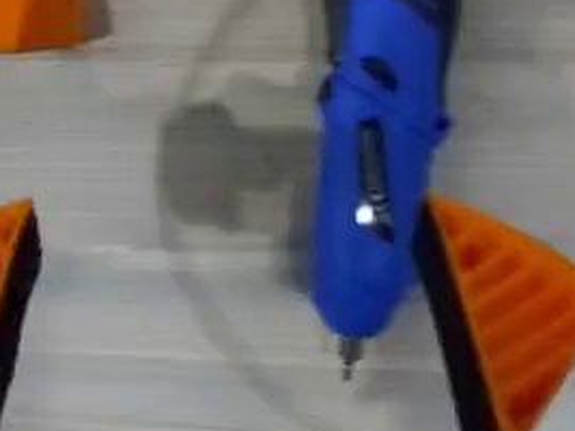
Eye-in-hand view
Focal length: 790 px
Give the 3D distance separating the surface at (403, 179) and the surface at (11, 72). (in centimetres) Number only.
18.5

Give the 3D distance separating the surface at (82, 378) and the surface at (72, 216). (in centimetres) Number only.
8.4

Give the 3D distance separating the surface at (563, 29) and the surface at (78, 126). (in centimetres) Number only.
22.0

